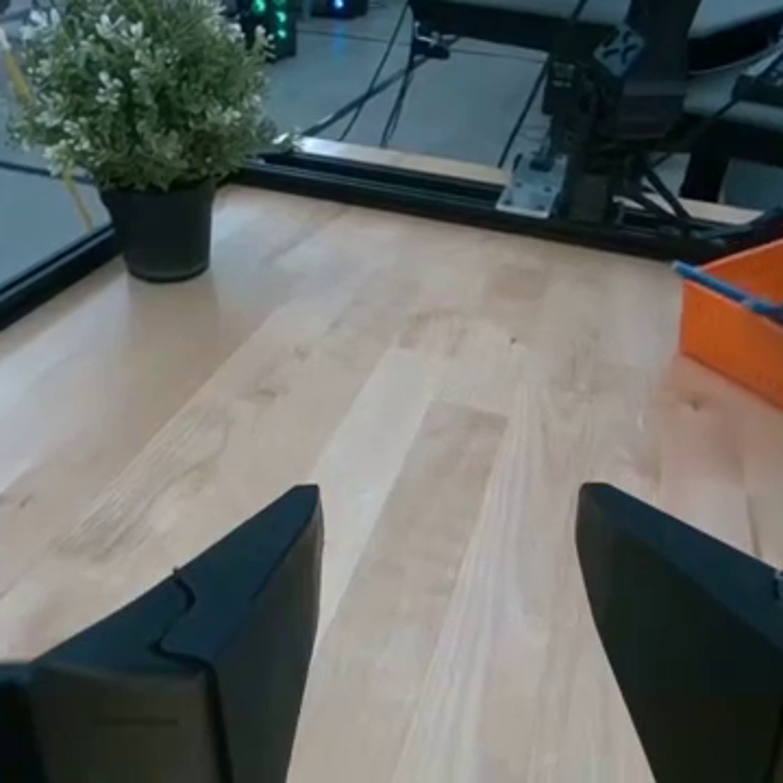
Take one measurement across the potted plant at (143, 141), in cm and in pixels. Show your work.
Physical span ≈ 15.6 cm
Edge pixels: (20, 141), (266, 141)
Span in the image = 266 - 20 = 246 px
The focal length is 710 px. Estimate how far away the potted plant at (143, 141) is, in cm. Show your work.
Distance = focal length × physical span / span in the image = 710 × 15.6 / 246 = 45.0 cm
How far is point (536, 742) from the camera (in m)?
0.27
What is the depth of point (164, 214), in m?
0.51
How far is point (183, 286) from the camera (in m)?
0.55
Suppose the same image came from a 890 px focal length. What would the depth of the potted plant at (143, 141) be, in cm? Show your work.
Distance = focal length × physical span / span in the image = 890 × 15.6 / 246 = 56.4 cm
